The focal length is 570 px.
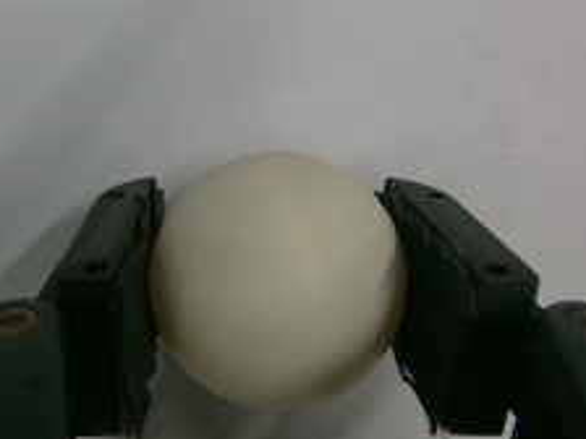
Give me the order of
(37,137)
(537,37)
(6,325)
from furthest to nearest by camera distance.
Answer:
(537,37) → (37,137) → (6,325)

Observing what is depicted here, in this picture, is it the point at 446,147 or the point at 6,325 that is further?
the point at 446,147

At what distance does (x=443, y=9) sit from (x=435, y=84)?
0.018 m

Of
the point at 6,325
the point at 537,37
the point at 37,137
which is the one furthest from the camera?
the point at 537,37

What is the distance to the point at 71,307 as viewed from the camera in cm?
6.5

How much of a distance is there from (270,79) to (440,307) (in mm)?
64

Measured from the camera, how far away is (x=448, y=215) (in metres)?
0.084

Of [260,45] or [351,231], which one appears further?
[260,45]

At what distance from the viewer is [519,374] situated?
70 mm

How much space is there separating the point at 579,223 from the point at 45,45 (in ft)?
0.380

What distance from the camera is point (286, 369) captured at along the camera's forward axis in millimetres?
71

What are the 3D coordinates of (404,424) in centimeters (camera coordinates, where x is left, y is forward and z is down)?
(-2.1, 11.3, 3.9)

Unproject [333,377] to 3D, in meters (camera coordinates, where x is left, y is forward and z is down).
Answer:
(-0.005, 0.073, 0.020)

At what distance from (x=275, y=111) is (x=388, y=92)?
0.080 ft

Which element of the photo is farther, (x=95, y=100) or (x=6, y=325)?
(x=95, y=100)

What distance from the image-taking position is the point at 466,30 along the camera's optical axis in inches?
5.01

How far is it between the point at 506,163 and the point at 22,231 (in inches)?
3.90

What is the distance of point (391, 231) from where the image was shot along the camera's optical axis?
0.265ft

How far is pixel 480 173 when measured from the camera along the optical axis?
0.123 metres

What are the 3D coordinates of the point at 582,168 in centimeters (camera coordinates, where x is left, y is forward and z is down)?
(-6.0, 12.8, -1.1)

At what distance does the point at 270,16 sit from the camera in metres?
0.119

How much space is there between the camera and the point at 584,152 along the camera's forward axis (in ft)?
0.421

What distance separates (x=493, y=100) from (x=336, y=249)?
0.071m
